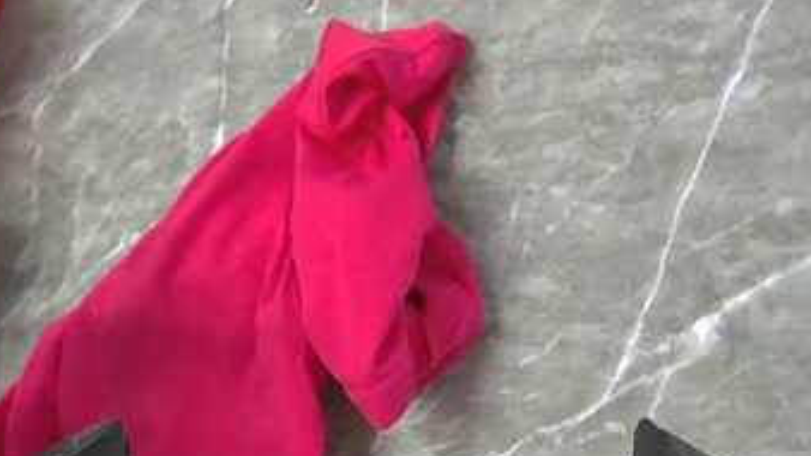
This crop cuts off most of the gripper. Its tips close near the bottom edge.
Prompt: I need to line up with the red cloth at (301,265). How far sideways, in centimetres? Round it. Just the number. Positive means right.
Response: -4

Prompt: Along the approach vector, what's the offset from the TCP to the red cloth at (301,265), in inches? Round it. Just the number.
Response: 8

